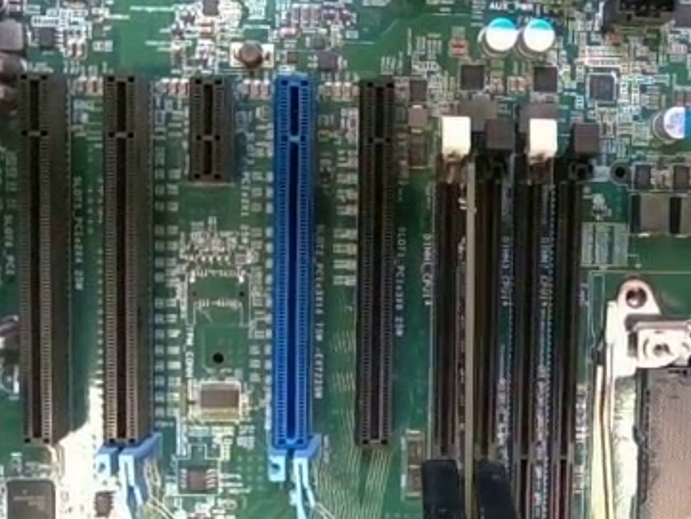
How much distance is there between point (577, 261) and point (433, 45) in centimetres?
6.6

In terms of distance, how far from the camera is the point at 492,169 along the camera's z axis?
0.180 m

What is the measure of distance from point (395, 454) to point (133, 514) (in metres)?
0.065

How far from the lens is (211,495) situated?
197 millimetres

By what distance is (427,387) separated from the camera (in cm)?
19.4

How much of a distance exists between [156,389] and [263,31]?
95 mm

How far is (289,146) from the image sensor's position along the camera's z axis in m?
0.181

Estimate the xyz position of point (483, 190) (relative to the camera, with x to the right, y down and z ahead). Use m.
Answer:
(0.035, -0.017, 0.187)

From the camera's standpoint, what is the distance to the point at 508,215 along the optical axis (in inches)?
7.43

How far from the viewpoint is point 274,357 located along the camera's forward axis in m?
0.187

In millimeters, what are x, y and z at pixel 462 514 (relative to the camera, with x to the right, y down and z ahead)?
(19, 41, 122)

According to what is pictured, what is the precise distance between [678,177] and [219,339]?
125 mm

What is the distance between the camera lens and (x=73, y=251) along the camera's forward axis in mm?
195

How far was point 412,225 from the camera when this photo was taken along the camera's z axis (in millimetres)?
192

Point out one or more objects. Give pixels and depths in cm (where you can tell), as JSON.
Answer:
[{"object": "ram", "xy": [469, 324]}, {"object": "white latch", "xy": [456, 135], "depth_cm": 17.3}]
